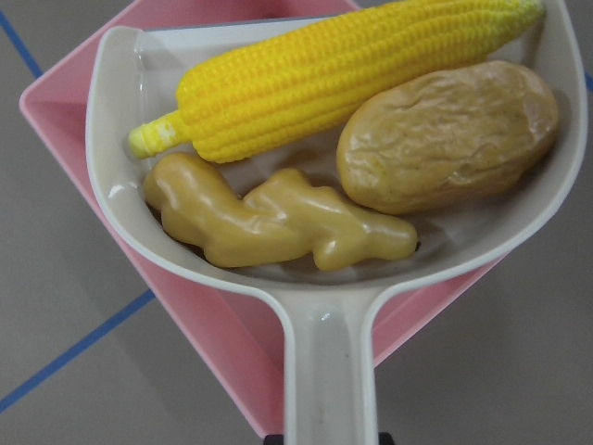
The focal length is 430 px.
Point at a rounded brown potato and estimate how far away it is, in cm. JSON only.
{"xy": [451, 136], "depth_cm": 15.5}
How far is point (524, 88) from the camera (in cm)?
15.7
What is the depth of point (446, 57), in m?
0.17
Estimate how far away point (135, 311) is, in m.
0.39
